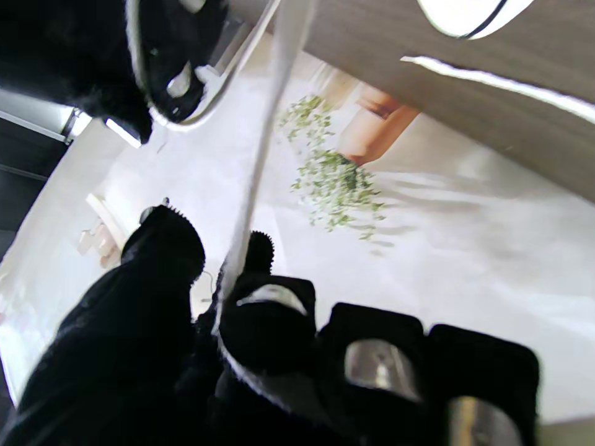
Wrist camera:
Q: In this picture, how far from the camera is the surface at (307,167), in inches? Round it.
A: 22
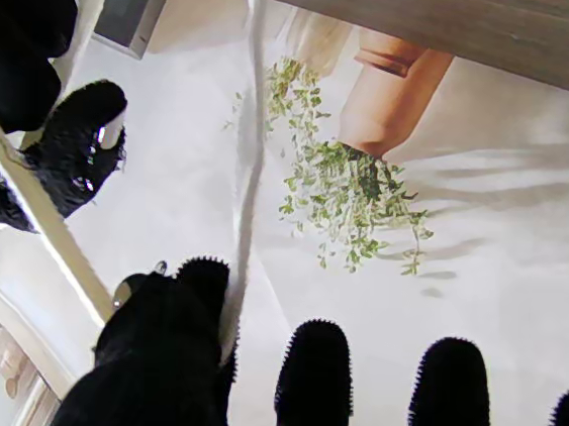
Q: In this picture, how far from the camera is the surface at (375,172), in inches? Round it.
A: 20
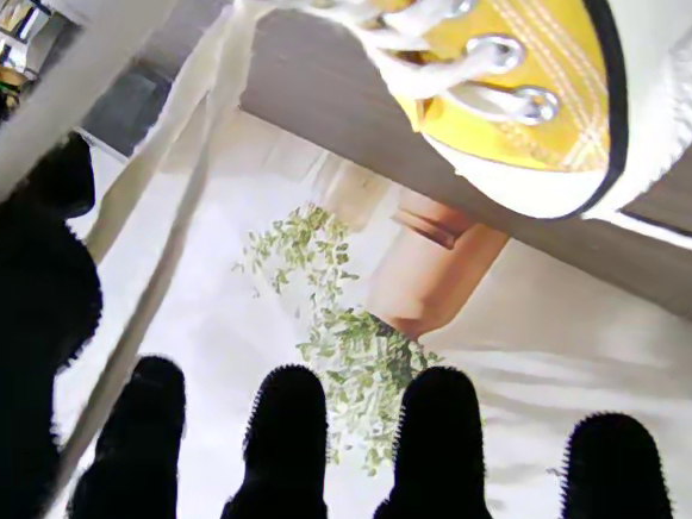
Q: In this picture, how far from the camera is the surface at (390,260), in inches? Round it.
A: 21
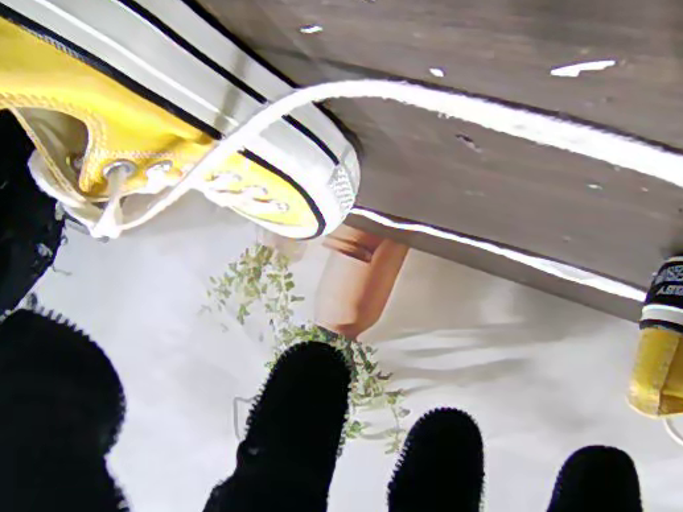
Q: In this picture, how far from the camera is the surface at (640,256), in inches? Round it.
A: 13
